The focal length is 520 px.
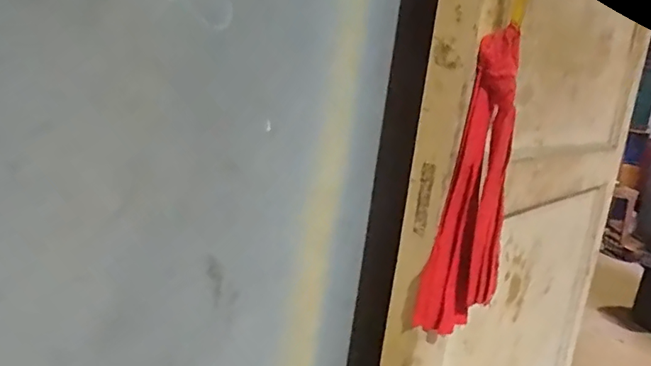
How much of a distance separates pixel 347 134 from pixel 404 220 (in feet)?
0.368

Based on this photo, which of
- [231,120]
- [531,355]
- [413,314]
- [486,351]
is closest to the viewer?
[231,120]

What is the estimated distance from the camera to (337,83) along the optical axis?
20.46 inches

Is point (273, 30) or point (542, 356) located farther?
point (542, 356)

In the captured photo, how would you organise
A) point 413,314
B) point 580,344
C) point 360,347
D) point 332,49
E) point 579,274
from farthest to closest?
point 580,344 > point 579,274 > point 360,347 > point 413,314 > point 332,49

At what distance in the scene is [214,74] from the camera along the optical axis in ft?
1.256

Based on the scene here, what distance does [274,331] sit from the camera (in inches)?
21.17

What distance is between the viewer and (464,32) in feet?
1.675

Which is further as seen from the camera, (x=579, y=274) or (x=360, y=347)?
(x=579, y=274)

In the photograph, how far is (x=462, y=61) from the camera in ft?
1.698

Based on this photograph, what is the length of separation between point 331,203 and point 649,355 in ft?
6.625

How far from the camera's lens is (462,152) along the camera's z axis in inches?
20.95

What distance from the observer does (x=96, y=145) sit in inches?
12.31

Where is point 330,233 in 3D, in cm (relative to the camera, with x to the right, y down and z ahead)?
(0.5, 5.7, 57.9)

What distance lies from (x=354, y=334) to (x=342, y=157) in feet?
0.849

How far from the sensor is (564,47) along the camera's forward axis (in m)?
0.745

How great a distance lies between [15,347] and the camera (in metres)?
0.321

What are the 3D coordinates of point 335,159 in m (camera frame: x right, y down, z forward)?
(0.010, -0.025, 0.545)

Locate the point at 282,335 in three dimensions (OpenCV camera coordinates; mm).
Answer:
(-46, 163, 550)

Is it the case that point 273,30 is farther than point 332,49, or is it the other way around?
point 332,49

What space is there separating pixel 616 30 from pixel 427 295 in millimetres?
649

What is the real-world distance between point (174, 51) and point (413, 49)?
0.342m
